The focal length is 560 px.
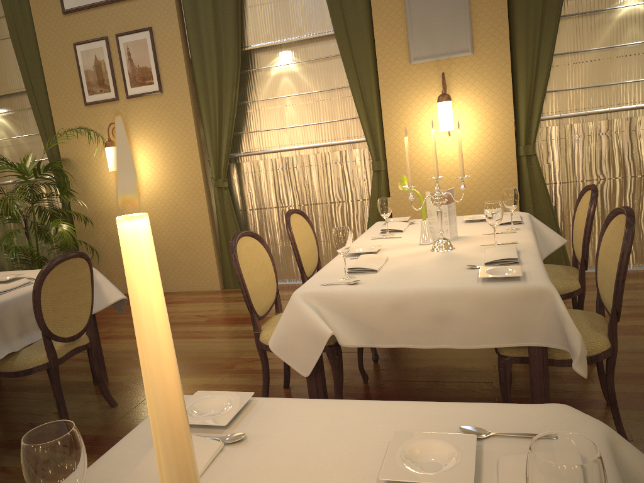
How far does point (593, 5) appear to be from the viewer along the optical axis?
14.6 feet

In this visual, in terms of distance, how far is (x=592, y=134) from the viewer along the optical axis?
4594 mm

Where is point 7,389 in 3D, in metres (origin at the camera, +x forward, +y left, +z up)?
(3.70, 2.08, -0.98)

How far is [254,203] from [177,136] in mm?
1002

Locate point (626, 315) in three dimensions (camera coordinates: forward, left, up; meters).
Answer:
(3.68, -2.00, -0.49)

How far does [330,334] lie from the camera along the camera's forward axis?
214 cm

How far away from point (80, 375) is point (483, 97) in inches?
147

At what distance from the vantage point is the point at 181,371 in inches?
143

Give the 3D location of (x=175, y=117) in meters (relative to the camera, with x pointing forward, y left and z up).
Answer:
(5.46, 1.43, 1.22)

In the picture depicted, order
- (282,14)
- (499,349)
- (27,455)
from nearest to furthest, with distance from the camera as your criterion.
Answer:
(27,455) < (499,349) < (282,14)

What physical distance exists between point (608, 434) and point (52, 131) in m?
6.15

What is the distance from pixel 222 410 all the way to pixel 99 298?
240cm

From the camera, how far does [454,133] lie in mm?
4728

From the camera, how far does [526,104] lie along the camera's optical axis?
4.53 m

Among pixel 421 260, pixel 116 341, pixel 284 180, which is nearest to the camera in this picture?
pixel 421 260

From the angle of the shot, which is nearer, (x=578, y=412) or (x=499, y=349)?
(x=578, y=412)

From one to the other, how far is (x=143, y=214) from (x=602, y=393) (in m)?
2.92

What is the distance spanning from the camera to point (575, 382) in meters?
2.86

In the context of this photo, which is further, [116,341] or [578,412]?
[116,341]

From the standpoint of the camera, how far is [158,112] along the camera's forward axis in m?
5.50

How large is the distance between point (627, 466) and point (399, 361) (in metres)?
2.36

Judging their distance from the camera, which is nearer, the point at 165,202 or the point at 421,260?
the point at 421,260

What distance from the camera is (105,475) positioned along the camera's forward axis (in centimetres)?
112
